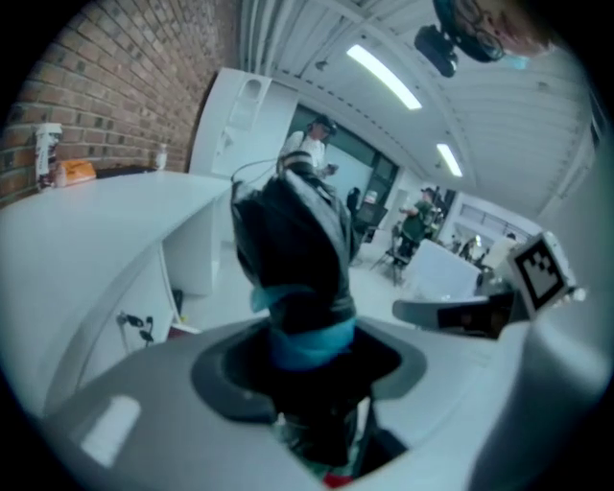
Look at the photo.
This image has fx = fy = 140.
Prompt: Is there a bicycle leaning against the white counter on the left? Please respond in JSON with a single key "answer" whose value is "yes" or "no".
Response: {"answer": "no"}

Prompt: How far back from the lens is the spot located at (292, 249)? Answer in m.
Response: 0.08 m

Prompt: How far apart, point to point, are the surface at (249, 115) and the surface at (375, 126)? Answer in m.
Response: 3.08 m

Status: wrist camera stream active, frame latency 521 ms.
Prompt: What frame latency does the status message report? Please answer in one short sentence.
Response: The reported frame latency is 521 ms.

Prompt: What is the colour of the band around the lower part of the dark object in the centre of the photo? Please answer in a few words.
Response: Bright blue

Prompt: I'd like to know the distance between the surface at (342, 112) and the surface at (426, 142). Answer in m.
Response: 2.02 m

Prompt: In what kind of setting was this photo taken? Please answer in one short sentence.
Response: The photo was taken in an indoor workspace with white furniture and ceiling lights.

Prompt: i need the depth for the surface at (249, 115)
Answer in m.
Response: 1.09 m

